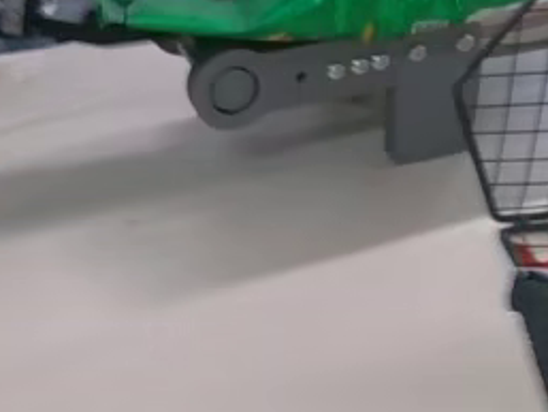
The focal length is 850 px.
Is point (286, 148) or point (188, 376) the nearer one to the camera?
point (188, 376)

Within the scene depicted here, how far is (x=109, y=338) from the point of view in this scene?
0.335 meters

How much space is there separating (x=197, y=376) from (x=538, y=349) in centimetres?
22.7

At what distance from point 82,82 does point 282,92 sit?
22.7cm

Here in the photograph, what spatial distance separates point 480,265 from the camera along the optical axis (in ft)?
1.192

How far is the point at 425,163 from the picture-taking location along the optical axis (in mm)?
442

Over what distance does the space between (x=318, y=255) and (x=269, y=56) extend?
93mm

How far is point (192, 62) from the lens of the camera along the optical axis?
0.389 metres

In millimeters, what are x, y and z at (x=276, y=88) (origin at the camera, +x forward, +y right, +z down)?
(398, 0, -54)

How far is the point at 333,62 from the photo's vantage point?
402mm

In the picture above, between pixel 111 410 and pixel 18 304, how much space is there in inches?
3.40

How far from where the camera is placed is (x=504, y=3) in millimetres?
409

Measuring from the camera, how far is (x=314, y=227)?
0.396 m

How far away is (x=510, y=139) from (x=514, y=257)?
0.104 m

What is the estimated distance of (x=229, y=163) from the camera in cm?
45.1

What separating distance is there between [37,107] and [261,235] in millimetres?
234

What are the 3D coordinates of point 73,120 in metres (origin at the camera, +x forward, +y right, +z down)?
(0.526, -0.127, -0.054)

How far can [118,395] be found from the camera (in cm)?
30.6

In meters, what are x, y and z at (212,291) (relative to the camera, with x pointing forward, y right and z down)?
(0.359, -0.027, 0.037)
